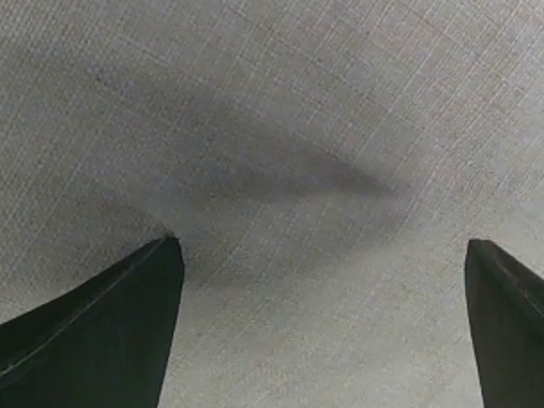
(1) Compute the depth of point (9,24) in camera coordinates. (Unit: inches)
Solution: 5 in
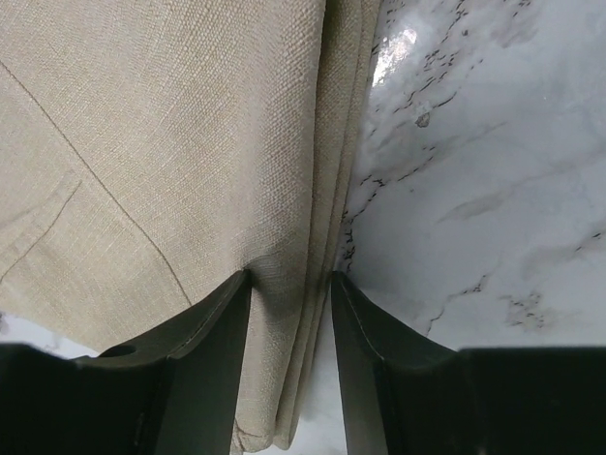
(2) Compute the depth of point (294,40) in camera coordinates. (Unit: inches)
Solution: 4 in
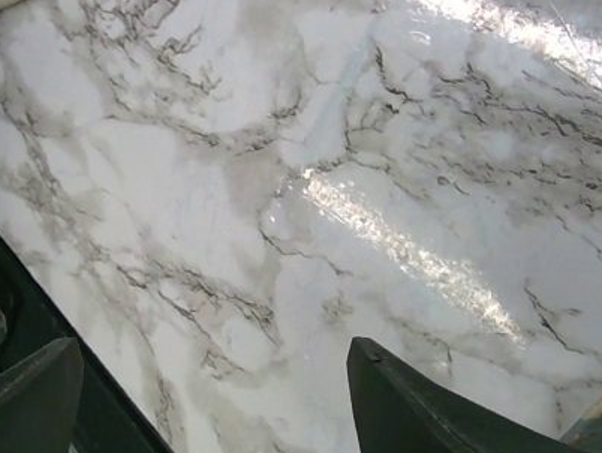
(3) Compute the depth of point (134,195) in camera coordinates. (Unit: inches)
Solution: 14 in
